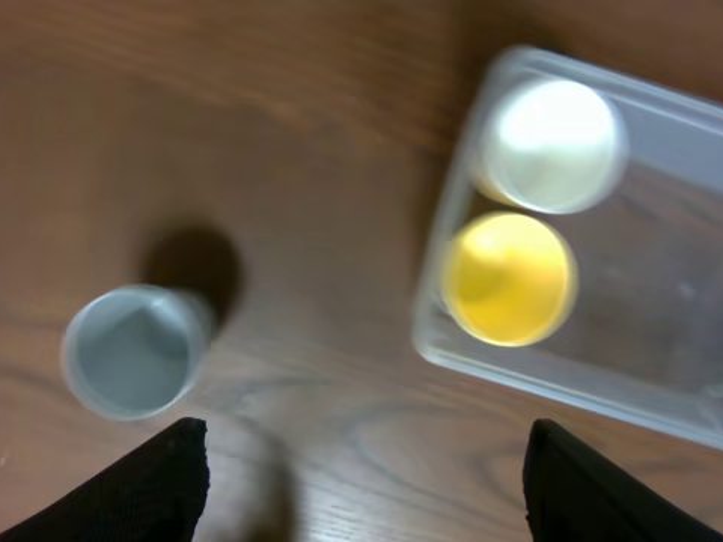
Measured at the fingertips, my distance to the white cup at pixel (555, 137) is 245mm.
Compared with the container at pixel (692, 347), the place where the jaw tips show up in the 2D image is lower.
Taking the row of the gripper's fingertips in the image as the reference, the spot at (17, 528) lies below it.
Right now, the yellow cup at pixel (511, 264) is 243mm from the gripper tips.
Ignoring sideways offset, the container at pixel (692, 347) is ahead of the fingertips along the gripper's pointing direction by 250mm.
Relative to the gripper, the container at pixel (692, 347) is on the right.
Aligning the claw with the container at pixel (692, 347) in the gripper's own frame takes 265mm right and 152mm down.
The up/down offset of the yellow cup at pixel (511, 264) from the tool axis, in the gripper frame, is 62mm down.
